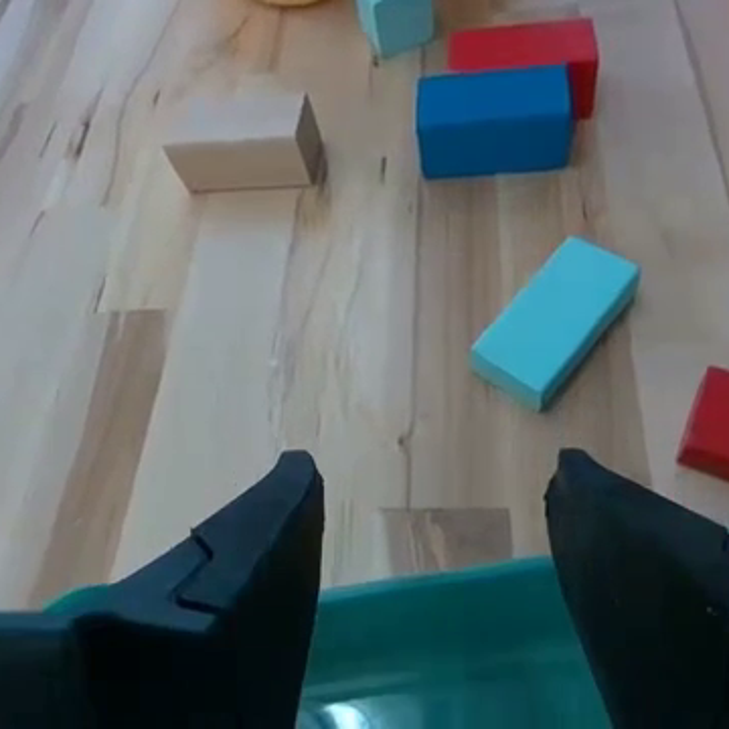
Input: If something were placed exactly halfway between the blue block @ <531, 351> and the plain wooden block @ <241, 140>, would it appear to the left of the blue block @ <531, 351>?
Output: Yes
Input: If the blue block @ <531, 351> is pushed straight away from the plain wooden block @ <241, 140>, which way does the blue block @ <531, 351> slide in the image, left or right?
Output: Right
